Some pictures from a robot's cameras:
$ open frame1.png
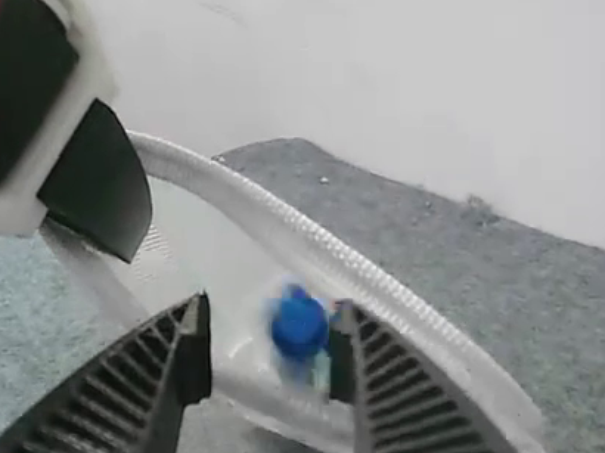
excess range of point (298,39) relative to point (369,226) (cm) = 13.3
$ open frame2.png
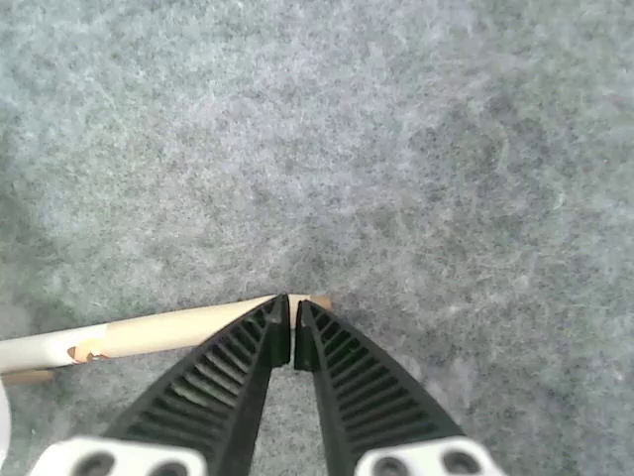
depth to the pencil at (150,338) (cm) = 13.9
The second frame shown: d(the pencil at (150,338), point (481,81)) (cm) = 13.3
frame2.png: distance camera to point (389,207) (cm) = 14.3
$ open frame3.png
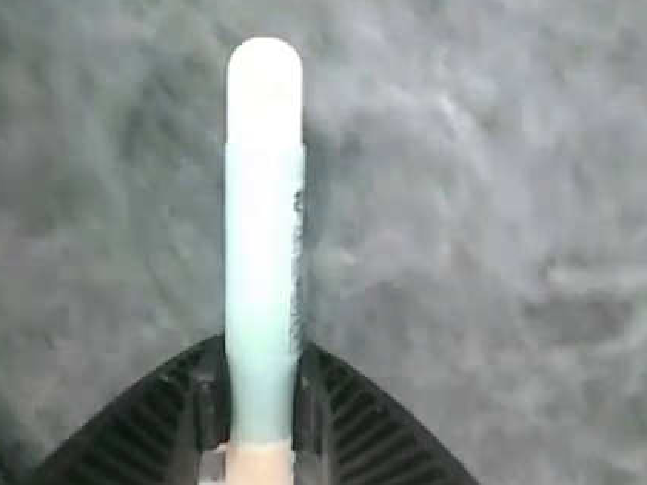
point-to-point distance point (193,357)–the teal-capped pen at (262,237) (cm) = 2.4
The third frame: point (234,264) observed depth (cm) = 11.3
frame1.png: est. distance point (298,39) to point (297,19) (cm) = 1.8
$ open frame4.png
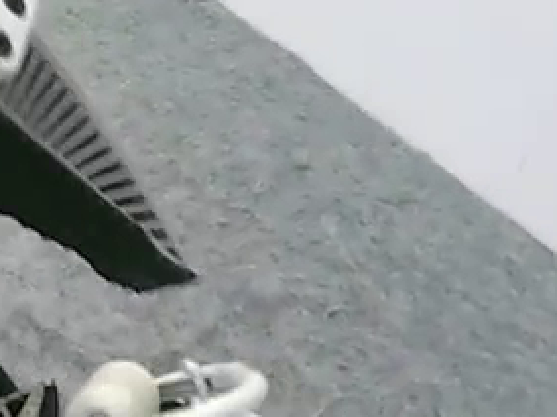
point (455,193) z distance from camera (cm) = 53.6
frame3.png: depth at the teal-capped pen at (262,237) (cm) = 11.0
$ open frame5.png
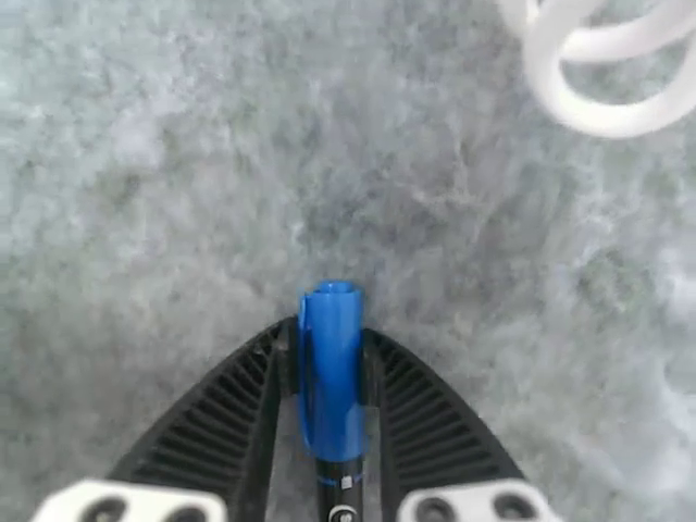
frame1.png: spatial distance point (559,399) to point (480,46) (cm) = 25.5
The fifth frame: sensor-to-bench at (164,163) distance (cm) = 12.0
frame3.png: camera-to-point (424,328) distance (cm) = 12.2
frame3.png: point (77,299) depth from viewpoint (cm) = 11.8
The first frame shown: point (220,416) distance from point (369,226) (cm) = 20.8
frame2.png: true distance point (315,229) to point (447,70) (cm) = 6.8
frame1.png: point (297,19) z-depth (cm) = 61.9
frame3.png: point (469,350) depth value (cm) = 12.3
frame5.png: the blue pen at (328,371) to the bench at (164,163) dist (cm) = 6.4
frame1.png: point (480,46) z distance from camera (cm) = 47.7
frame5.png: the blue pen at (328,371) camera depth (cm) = 11.5
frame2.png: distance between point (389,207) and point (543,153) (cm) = 5.1
